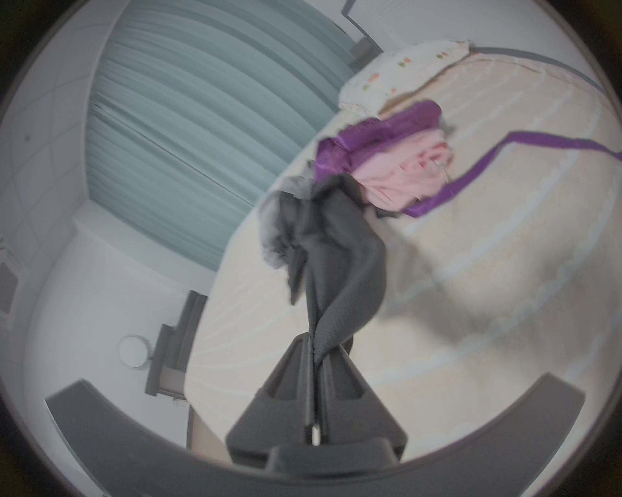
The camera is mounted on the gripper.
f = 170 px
Q: From the viewpoint of this shot, is pixel 223,124 under 60 cm away? Reply YES or NO.
A: NO
Q: From the viewpoint of this shot, is pixel 337,165 under 50 cm away? Reply YES or NO.
A: YES
Q: From the viewpoint of this shot, is pixel 189,153 under 70 cm away? Reply YES or NO.
A: NO
Q: From the viewpoint of this shot, is pixel 393,383 under 32 cm away? Reply YES or NO.
A: YES
Q: From the viewpoint of this shot, is pixel 206,133 under 60 cm away? Reply YES or NO.
A: NO
Q: From the viewpoint of this shot, is pixel 206,330 under 120 cm away? Reply YES or NO.
A: YES
Q: depth of pixel 301,308
Report lengths in centimeters. Number only.
A: 30.2
